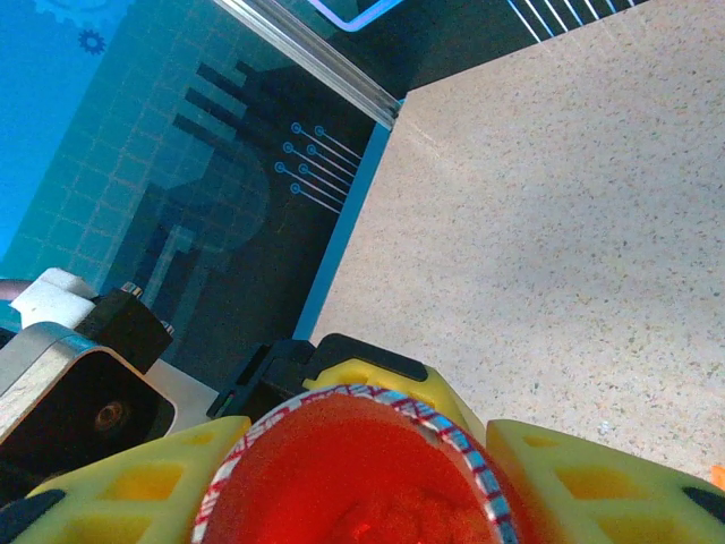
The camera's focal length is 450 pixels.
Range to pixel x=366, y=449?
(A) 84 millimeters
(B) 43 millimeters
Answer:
A
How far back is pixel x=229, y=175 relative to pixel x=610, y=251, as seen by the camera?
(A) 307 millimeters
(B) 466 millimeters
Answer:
A
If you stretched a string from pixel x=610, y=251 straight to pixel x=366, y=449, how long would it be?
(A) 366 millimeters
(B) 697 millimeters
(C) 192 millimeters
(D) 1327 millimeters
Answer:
A
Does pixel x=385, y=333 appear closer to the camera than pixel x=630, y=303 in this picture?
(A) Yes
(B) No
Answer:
B
